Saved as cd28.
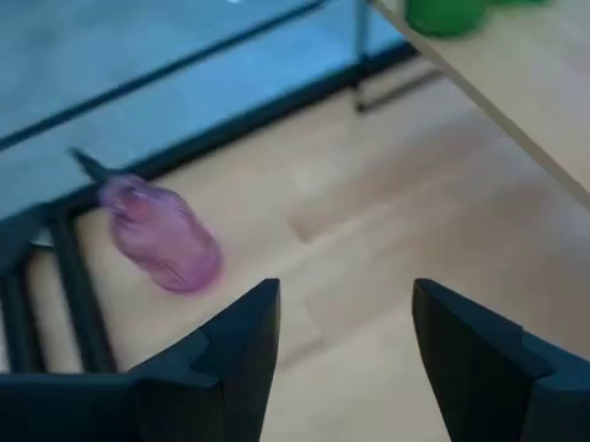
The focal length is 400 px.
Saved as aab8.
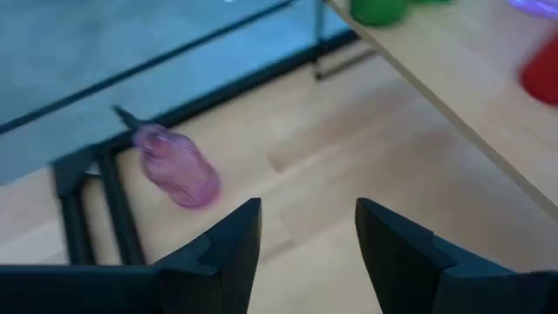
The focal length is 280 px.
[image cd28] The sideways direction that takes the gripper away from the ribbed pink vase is right.
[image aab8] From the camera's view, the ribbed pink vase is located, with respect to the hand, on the left.
